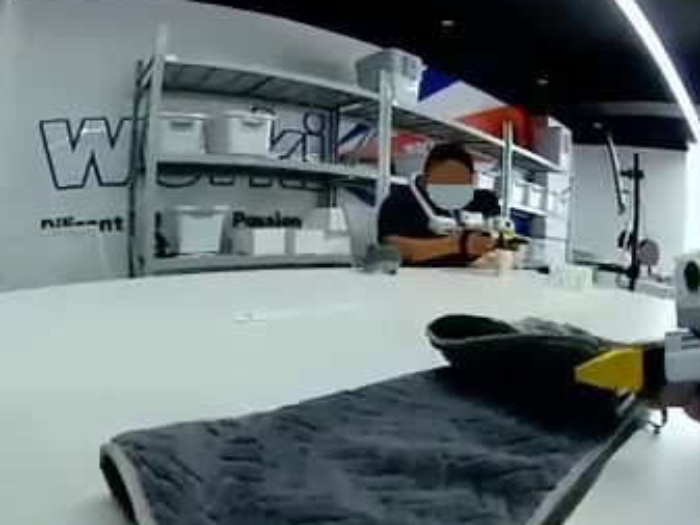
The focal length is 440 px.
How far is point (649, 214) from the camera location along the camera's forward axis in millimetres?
5354

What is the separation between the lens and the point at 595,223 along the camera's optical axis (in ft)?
18.687

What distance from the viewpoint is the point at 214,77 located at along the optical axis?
7.793ft

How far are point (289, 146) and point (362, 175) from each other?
2.276ft

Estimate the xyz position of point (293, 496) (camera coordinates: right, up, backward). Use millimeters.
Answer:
(-24, -102, -172)

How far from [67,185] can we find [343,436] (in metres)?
2.642

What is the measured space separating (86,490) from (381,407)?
0.197 meters

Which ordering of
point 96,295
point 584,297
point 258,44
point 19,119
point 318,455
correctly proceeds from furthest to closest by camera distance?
point 258,44 > point 19,119 > point 584,297 > point 96,295 > point 318,455

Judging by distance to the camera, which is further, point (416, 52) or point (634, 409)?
point (416, 52)

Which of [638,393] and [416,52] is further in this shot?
[416,52]

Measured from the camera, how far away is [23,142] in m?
1.990

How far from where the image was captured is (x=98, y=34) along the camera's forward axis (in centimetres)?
220.4

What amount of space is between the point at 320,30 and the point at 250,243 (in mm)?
1986

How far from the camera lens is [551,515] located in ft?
0.613

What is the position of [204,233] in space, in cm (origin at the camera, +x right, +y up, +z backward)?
(-80.5, 18.3, -236.6)

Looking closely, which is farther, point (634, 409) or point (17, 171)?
point (17, 171)

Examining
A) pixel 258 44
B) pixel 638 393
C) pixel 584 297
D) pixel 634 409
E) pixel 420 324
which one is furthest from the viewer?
pixel 258 44

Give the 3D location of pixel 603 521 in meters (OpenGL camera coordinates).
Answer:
(0.143, -0.131, -0.177)

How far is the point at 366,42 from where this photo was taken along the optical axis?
11.620 feet

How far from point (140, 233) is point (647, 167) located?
6596 millimetres

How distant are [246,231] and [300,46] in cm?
162.2

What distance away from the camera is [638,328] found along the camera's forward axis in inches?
30.08

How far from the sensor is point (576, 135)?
578.3 cm
